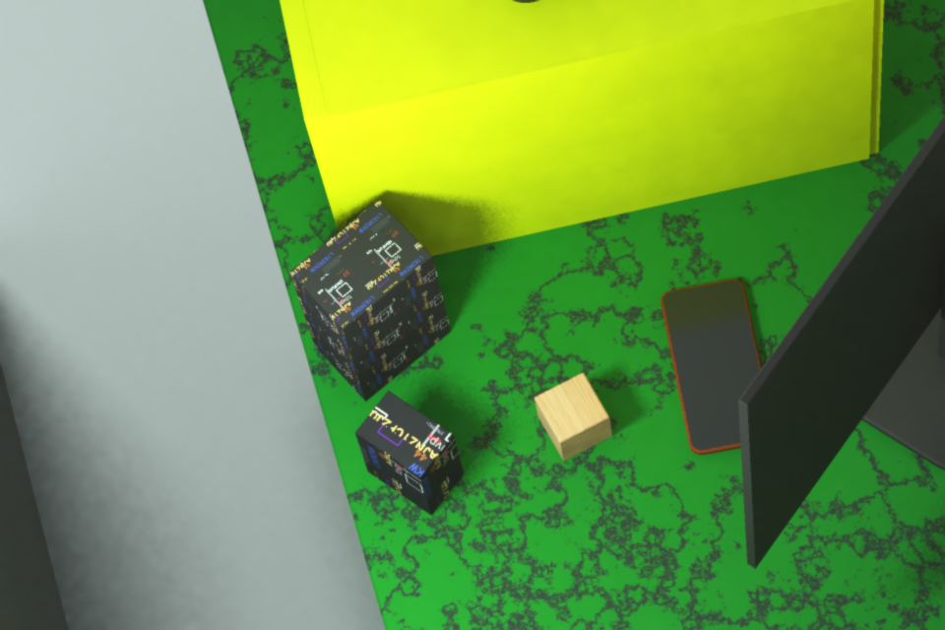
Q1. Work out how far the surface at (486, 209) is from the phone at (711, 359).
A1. 23 centimeters.

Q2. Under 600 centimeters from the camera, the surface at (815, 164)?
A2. Yes.

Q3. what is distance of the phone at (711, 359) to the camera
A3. 316 centimeters.

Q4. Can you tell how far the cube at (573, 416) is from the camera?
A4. 311 centimeters.

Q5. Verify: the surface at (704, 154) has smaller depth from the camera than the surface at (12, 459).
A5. Yes.

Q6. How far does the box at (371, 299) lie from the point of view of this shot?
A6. 303 centimeters.

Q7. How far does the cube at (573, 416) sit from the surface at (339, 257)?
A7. 24 centimeters.

